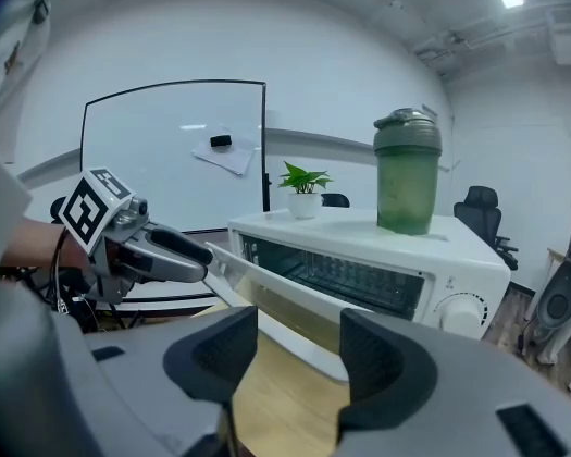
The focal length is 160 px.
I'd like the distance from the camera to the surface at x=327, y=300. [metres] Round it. 0.11 m
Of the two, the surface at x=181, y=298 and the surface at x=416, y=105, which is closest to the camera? The surface at x=181, y=298
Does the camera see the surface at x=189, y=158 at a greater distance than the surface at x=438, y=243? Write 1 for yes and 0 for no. 1
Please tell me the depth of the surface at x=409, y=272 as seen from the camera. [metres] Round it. 0.13 m
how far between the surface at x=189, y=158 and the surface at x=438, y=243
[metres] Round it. 1.06 m
